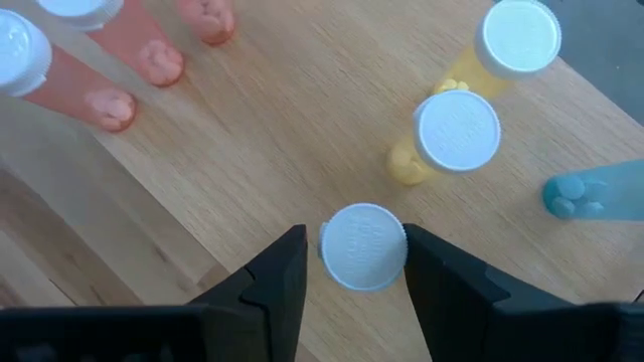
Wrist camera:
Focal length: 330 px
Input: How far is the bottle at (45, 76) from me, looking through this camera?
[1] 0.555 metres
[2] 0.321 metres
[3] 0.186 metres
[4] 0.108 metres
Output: [4]
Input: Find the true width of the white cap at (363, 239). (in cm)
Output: 2.6 centimetres
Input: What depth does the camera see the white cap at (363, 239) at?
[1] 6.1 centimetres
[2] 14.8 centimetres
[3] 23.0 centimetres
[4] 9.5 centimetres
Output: [4]
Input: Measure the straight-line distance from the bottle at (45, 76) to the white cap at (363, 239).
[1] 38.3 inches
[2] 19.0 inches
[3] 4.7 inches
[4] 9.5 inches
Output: [3]
